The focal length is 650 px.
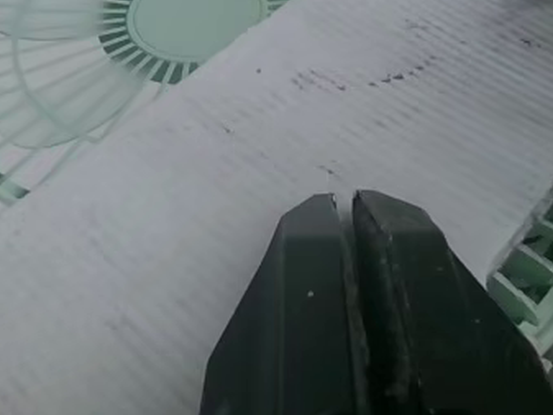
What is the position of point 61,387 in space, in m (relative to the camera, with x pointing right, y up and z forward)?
(-0.030, -0.025, 0.094)

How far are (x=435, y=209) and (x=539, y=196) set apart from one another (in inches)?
0.71

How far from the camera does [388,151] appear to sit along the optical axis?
115 mm

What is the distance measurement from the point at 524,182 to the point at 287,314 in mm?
60

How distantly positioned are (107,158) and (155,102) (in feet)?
0.05

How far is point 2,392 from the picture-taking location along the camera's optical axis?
9.5 cm

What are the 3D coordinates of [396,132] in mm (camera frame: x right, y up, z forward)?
(22, 14, 117)

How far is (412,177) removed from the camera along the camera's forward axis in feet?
0.36

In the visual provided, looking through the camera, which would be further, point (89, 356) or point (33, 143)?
point (33, 143)

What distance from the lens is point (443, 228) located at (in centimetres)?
10.5

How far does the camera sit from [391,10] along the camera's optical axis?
0.14m

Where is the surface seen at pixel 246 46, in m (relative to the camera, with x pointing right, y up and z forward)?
(-0.006, 0.033, 0.132)

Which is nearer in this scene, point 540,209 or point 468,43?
point 540,209

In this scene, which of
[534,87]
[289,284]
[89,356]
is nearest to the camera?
[289,284]

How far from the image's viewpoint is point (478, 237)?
0.10 metres

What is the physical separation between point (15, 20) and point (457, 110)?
96mm

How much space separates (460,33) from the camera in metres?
0.13

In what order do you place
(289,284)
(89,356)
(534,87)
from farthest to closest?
(534,87)
(89,356)
(289,284)

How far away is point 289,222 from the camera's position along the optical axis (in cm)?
9.2

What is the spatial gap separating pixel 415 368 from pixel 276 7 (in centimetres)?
9.7

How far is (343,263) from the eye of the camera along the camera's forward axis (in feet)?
0.26

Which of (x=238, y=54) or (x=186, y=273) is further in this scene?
(x=238, y=54)

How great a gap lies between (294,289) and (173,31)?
0.271ft
